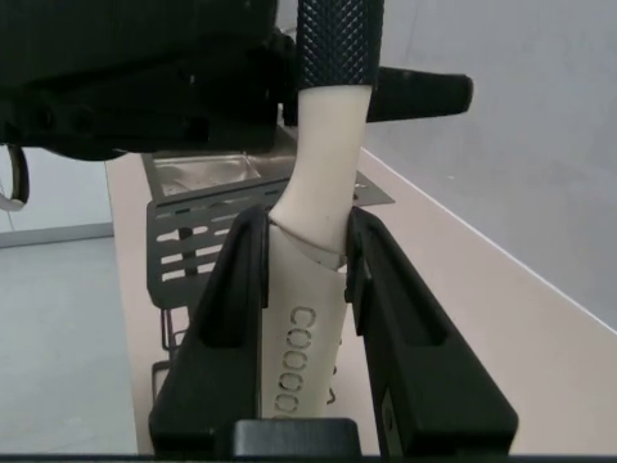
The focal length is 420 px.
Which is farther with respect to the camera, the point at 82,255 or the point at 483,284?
the point at 82,255

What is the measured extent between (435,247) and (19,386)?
127.4 centimetres

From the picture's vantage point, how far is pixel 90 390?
47.13 inches

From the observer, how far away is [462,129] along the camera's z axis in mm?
775

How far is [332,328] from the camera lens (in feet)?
0.416

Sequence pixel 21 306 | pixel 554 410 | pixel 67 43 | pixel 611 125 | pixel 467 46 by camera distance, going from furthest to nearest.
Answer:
1. pixel 21 306
2. pixel 467 46
3. pixel 611 125
4. pixel 554 410
5. pixel 67 43

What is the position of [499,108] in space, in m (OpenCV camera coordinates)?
(0.305, -0.198, 0.698)

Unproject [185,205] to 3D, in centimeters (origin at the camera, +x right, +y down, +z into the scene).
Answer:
(-8.9, -1.9, 29.7)

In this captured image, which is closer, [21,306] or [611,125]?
[611,125]

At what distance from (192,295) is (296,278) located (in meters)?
0.131

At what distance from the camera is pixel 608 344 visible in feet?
1.646

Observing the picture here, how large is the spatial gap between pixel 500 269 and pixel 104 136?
57.3 cm

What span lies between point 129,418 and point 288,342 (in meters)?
1.222

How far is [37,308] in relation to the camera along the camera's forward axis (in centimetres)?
145.2

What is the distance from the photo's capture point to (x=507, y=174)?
702mm

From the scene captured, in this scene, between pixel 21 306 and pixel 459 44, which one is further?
pixel 21 306

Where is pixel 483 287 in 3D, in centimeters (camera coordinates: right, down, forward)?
(22.7, 7.3, 56.4)

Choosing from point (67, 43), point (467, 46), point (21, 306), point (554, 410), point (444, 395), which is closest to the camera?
point (444, 395)

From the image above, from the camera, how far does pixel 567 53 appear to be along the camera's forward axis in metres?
0.588

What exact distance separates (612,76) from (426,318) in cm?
61.3

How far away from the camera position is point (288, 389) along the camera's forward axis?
0.134 meters

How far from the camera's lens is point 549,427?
0.404 meters

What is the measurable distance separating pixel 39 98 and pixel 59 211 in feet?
5.977
